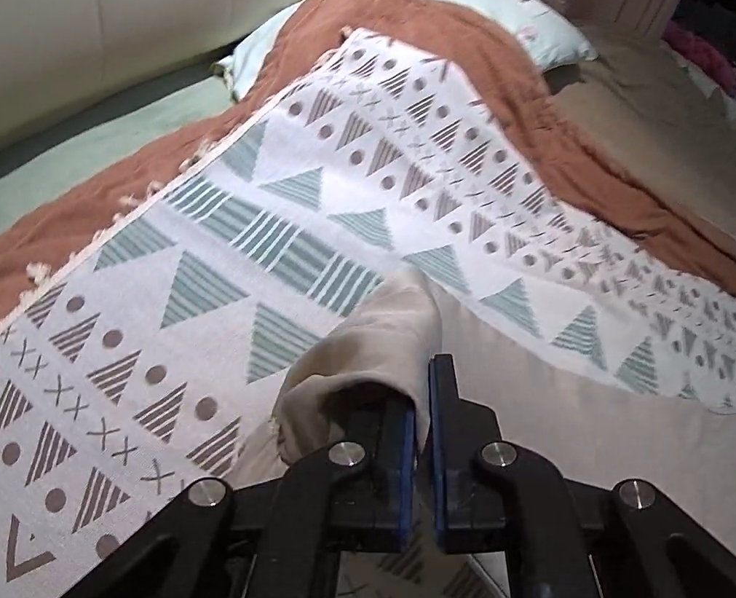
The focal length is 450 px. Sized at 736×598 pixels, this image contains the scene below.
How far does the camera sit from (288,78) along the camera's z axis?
0.51m

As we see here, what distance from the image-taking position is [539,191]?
520mm

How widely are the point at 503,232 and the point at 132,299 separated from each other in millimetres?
393

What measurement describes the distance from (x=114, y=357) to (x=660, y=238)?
2.332ft

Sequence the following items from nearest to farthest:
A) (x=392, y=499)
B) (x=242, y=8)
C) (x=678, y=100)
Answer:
(x=392, y=499), (x=242, y=8), (x=678, y=100)

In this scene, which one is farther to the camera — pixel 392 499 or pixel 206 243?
pixel 206 243

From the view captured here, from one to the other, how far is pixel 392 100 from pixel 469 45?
0.580ft

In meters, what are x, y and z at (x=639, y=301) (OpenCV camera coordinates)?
(0.329, 0.009, 0.480)

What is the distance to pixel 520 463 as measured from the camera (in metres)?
0.07

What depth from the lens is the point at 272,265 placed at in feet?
1.25

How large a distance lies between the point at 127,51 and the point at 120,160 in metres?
0.14

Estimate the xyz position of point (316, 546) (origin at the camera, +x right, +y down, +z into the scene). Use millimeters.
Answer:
(-8, 37, 60)

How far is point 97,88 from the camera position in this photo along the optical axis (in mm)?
428

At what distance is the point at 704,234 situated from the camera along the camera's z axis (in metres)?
0.60

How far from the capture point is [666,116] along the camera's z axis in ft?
2.79

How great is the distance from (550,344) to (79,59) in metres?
0.58

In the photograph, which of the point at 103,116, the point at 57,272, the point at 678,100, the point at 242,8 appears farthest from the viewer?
the point at 678,100

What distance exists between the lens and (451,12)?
0.56 m

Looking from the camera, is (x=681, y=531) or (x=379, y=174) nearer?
(x=681, y=531)

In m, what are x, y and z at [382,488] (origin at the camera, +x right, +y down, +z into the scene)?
(0.002, 0.034, 0.076)

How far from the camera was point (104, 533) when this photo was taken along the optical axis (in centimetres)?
20.7

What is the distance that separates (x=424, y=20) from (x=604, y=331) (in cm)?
47.9

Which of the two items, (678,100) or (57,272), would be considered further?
(678,100)
